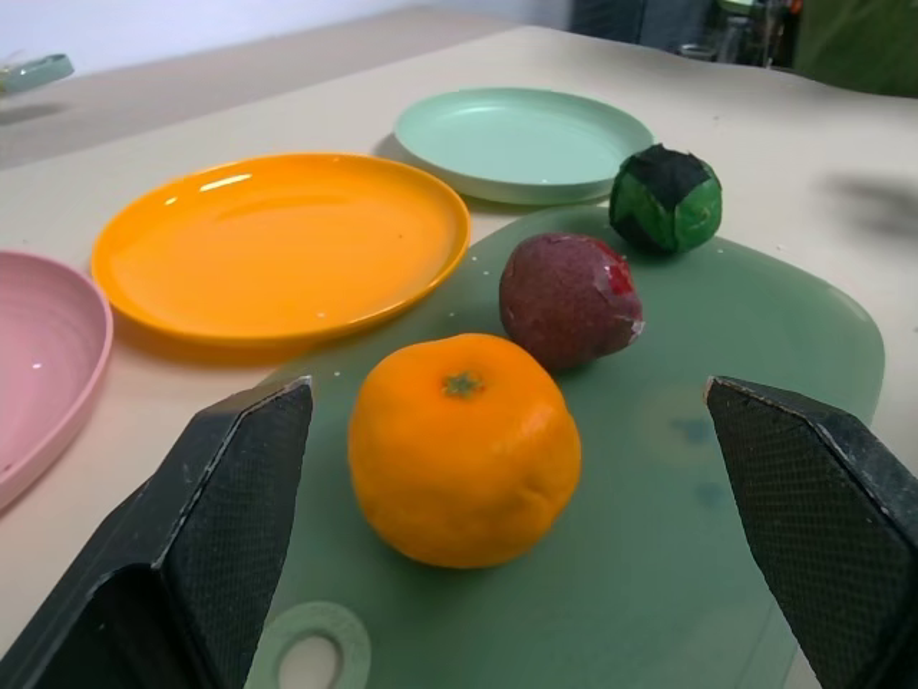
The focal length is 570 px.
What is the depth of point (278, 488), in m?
0.083
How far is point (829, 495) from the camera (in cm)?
6.8
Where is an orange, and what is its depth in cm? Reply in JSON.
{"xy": [462, 450], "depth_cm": 14.6}
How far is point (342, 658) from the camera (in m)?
0.153
